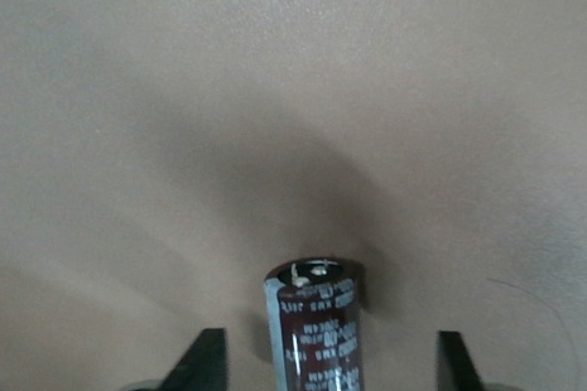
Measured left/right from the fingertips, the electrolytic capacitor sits 4 mm left.
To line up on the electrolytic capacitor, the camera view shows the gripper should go up.
